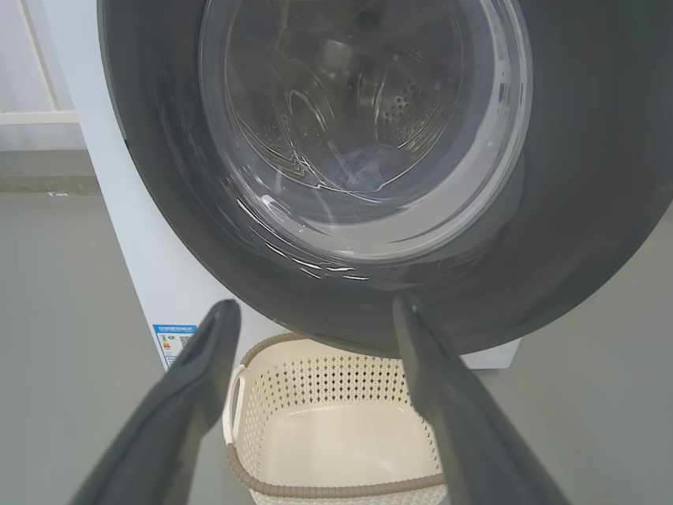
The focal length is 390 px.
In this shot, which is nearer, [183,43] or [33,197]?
[183,43]

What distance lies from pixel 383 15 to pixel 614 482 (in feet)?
2.07

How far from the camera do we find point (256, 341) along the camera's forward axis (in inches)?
22.47

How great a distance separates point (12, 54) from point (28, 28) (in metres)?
0.10

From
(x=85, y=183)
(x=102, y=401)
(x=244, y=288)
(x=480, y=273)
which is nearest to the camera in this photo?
(x=480, y=273)

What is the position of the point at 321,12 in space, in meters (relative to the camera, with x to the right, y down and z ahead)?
(-0.014, -0.242, 0.376)

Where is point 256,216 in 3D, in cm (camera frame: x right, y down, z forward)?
(-9.0, -4.0, 43.5)

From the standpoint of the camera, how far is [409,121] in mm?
435

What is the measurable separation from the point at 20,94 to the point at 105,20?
0.98 m

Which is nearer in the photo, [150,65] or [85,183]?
[150,65]

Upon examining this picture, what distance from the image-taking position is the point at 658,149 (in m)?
0.23

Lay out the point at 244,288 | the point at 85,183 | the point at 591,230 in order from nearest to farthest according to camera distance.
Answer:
the point at 591,230, the point at 244,288, the point at 85,183

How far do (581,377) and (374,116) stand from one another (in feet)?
1.80

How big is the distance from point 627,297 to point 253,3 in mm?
896

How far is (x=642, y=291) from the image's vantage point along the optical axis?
83.2 cm

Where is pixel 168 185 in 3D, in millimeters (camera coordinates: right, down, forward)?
(-180, -71, 407)

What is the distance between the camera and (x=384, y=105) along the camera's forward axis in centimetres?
43.1

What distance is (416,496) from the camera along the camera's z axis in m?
0.39

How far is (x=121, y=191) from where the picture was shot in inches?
17.23

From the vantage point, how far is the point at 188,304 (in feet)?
1.75

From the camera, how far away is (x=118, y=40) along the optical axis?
328mm

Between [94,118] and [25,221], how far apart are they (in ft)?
2.62

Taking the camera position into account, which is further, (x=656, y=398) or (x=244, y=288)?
(x=656, y=398)
